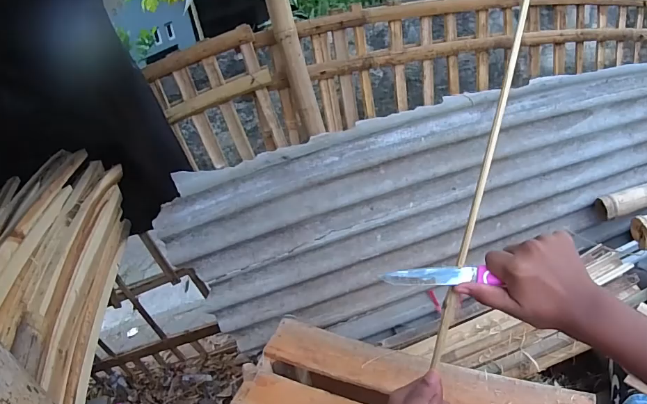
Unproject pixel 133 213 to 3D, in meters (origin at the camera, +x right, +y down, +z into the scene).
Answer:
(-0.524, 0.020, 1.087)

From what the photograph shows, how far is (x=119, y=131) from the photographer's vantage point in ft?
3.025

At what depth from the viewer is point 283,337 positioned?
28.61 inches

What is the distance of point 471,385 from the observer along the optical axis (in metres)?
0.619

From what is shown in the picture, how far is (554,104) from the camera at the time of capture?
3.014 ft

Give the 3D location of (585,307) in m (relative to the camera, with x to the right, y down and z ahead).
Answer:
(0.228, 0.092, 0.317)

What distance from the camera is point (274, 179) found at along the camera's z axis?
956 mm

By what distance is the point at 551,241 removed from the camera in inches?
13.37

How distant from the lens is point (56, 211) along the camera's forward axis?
0.759 meters

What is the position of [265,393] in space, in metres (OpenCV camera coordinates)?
(-0.102, 0.295, 0.623)

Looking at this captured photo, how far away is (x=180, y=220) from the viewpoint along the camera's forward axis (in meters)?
0.959

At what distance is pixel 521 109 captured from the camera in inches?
36.34
